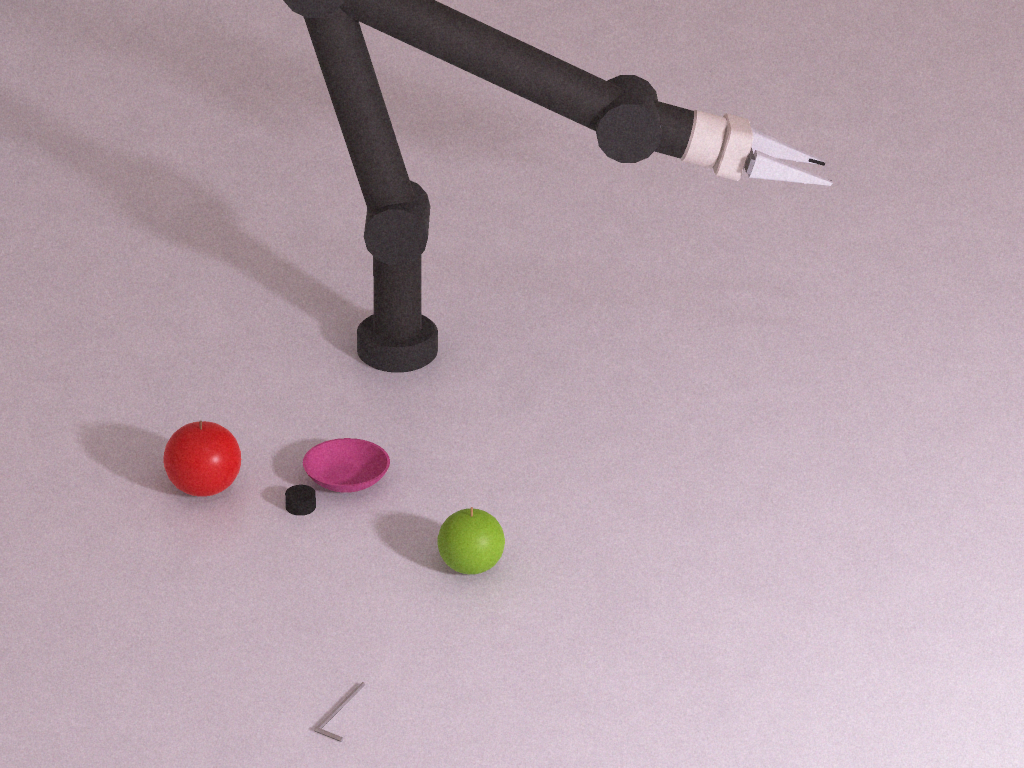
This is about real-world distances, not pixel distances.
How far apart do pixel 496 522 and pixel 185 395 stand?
1.609ft

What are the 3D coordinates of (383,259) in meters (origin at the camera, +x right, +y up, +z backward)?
(-0.149, 0.144, -2.791)

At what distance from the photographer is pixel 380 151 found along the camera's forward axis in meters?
2.735

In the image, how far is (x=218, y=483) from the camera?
2.602m

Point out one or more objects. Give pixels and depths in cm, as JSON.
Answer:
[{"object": "hex key", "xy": [335, 712], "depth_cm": 232.1}, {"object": "cap", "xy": [300, 500], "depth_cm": 260.0}]

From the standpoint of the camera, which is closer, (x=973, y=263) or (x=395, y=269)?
(x=395, y=269)

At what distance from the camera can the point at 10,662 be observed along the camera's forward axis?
2.380 metres

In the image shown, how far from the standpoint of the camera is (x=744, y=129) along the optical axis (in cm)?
273.3

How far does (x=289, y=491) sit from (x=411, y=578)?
0.621ft

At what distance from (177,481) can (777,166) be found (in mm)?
757

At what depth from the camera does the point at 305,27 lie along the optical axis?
3.734 metres

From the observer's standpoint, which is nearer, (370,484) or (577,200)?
(370,484)

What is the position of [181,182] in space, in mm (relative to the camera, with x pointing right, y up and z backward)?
(-449, 274, -3275)

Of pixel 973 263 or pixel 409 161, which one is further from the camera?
pixel 409 161

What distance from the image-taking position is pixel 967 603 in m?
2.502

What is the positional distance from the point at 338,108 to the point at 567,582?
0.609m

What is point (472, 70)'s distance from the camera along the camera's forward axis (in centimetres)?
268.9

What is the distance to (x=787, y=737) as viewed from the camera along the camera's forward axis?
2311mm
